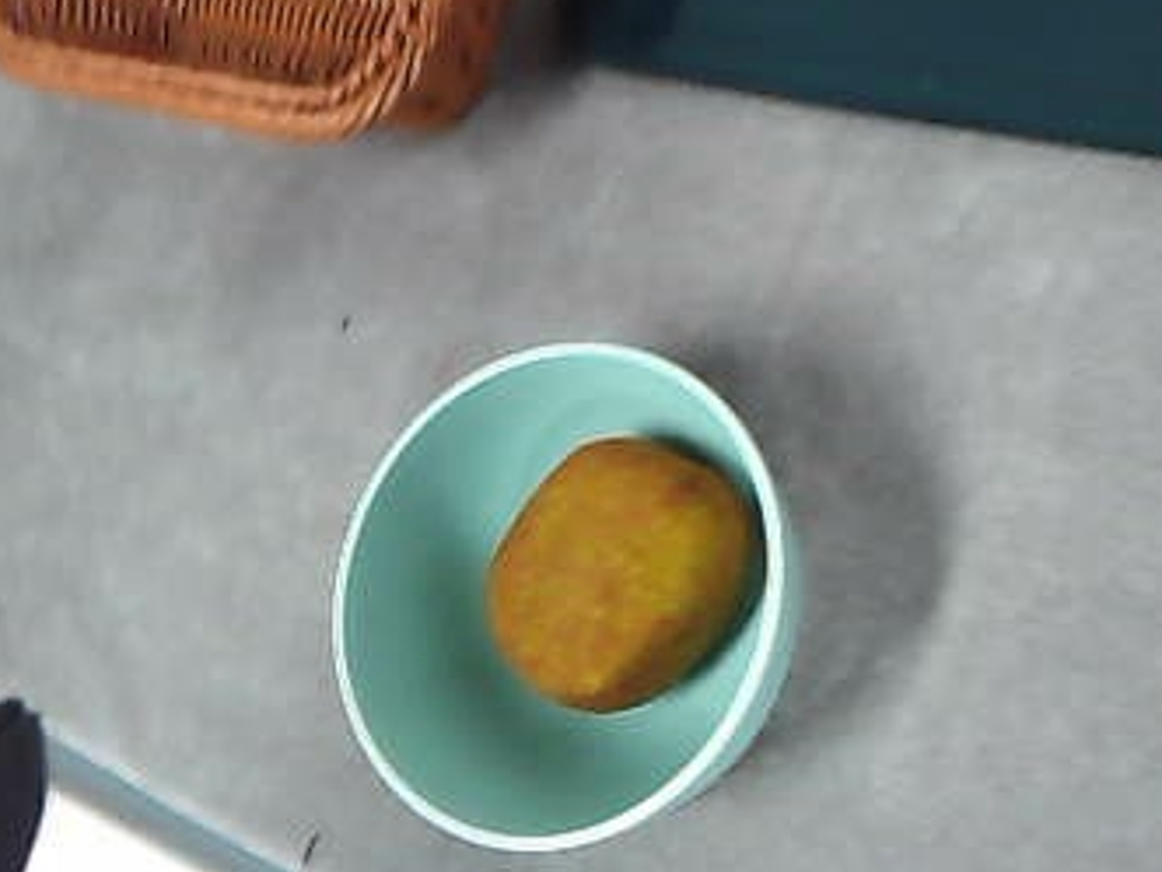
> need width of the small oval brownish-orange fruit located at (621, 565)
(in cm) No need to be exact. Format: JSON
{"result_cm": 6}
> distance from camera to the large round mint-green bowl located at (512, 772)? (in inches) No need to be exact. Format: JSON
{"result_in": 15}
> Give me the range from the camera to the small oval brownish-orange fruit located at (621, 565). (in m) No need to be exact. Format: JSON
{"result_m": 0.37}
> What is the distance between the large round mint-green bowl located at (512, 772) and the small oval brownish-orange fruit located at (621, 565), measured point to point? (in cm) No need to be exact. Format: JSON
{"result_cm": 6}
